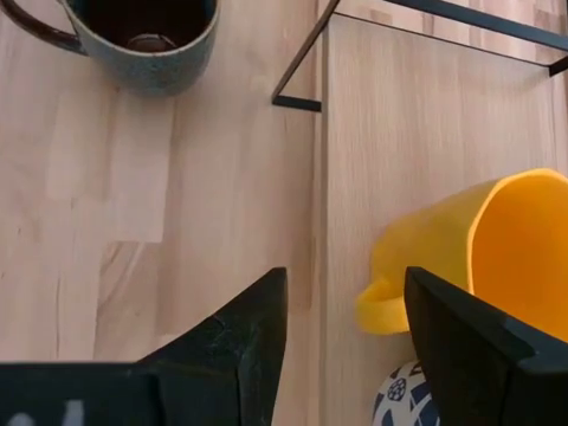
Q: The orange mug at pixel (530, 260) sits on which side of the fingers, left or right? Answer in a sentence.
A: Compared with the jaws, the orange mug at pixel (530, 260) is off to the right.
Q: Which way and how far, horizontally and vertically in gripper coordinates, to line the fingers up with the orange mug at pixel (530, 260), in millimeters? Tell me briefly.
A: It's 106mm right and 41mm down.
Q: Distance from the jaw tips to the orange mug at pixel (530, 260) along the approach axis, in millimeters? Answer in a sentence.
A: Moving straight along its axis, the tool tip reaches the level of the orange mug at pixel (530, 260) after 90mm.
